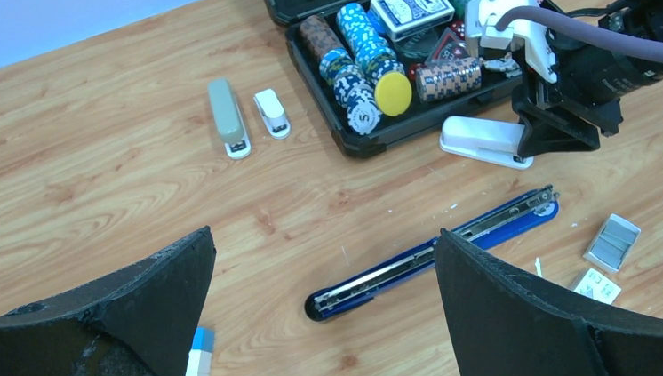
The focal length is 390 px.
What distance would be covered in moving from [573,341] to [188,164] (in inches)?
18.24

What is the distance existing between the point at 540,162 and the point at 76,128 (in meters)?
0.591

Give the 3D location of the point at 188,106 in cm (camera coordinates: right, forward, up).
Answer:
(-19.2, 51.5, 11.0)

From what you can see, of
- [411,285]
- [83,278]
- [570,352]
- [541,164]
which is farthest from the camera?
[541,164]

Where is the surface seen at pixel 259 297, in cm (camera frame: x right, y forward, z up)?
(-7.4, 39.0, -11.2)

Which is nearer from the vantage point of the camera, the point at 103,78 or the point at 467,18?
the point at 467,18

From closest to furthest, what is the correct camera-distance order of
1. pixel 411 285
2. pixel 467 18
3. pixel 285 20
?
pixel 467 18
pixel 411 285
pixel 285 20

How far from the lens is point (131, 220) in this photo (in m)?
0.440

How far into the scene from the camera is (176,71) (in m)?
0.548

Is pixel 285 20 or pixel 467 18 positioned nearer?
pixel 467 18

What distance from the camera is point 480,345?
0.349ft

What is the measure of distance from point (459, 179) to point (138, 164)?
0.390m

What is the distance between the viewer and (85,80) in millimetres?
553

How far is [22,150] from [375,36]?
482 millimetres

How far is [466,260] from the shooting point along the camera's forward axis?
11.7 cm

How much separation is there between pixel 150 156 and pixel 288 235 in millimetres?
212

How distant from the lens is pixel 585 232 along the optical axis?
400 mm

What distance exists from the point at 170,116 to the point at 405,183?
12.62 inches

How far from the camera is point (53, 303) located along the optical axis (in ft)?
0.253

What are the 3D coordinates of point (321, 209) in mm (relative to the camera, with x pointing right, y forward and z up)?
(-12, 432, -24)

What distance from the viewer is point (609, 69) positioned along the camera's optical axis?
28.0 centimetres

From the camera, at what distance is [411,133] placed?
0.447m
